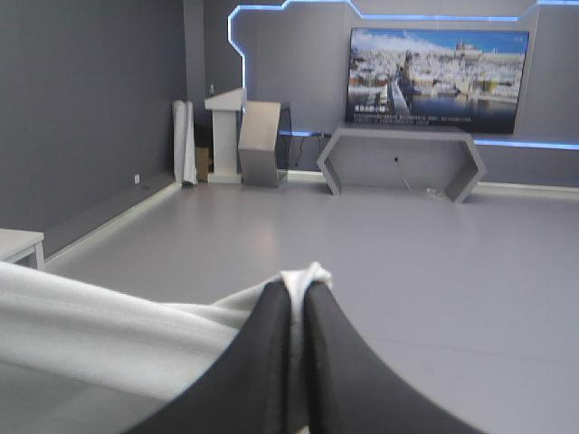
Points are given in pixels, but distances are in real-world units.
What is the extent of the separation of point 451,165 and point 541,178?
22.00 inches

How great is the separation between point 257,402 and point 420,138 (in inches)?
108.24

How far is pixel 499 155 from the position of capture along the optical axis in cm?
273.4

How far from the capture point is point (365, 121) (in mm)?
2740

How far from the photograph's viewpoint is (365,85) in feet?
8.79

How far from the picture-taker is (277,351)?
87 mm

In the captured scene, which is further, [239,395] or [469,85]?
[469,85]

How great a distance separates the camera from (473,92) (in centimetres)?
262.7

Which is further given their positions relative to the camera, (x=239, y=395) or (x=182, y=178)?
(x=182, y=178)

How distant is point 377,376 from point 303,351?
3.3cm

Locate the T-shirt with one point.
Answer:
(91,334)

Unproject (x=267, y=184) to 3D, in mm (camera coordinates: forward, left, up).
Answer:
(2677, 128, 67)

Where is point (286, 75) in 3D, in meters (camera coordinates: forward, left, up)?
(2.723, 0.015, 0.734)

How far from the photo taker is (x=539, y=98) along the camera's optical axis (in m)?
2.59

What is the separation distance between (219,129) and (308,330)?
2.64 meters

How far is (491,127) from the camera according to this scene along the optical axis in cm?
267.5

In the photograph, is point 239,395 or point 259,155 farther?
point 259,155

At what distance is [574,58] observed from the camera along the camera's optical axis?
2509 millimetres
